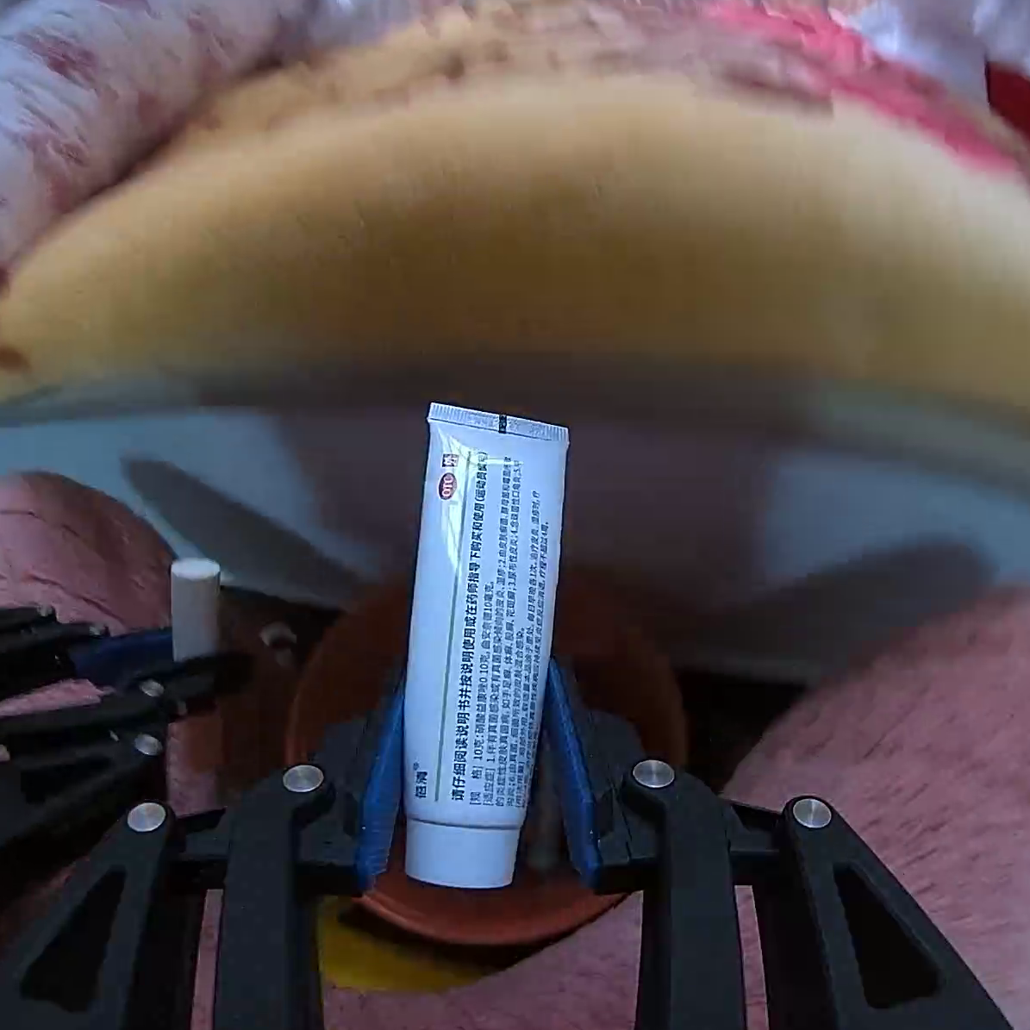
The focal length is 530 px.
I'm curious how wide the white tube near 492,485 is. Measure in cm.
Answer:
2.9 centimeters
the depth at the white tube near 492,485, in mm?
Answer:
109 millimeters
